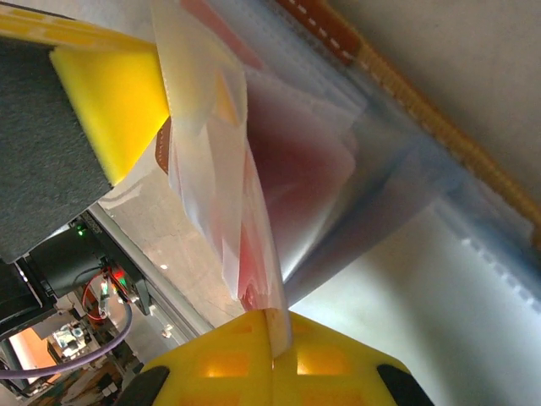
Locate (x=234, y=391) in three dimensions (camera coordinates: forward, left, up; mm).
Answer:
(57, 6, -32)

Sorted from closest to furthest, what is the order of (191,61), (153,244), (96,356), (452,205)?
(452,205) → (191,61) → (153,244) → (96,356)

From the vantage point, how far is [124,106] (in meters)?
0.084

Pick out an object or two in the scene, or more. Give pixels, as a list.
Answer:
- clear pockets [397, 194]
- thin red credit card [254, 255]

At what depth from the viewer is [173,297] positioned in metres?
0.268

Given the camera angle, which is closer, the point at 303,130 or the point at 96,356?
the point at 303,130

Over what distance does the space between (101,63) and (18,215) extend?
42mm

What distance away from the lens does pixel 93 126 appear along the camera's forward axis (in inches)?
3.12

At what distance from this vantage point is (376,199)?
74mm

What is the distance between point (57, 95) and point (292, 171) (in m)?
0.057

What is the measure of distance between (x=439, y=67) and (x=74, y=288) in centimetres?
38.5

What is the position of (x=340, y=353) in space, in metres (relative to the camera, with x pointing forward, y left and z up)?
(0.069, -0.015, -0.031)

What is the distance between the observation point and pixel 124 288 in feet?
1.171

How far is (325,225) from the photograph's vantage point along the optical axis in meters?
0.091

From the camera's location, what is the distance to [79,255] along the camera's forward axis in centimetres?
34.0

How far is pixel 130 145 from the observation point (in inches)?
3.50

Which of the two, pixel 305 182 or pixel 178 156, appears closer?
pixel 305 182

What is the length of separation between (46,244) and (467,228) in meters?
0.377
